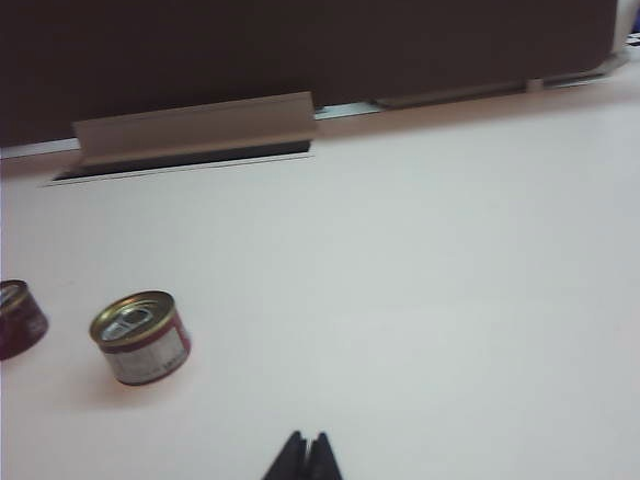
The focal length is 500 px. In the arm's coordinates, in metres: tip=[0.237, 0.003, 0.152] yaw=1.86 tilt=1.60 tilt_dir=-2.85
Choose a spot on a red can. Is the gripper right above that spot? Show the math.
Red can: at (20, 316)
Spot straight below the gripper: below the picture
Error right in the picture ≈ -0.263 m
Error up in the picture ≈ 0.230 m
Picture right, in the arm's axes = (cos(yaw), sin(yaw)) = (cos(1.86), sin(1.86)) = (-0.285, 0.958)
Picture up, in the arm's axes = (-sin(yaw), cos(yaw)) = (-0.958, -0.285)
Move = error right × picture right + error up × picture up = -0.263 × (-0.285, 0.958) + 0.230 × (-0.958, -0.285) = (-0.145, -0.318) m
Goal = tip + move = (0.237, 0.003) + (-0.145, -0.318) = (0.092, -0.315) m
Length of the move = √((-0.145)² + (-0.318)²) = 0.349 m
Lined up (within 0.02 m)? 0.349 ≥ 0.02, so no
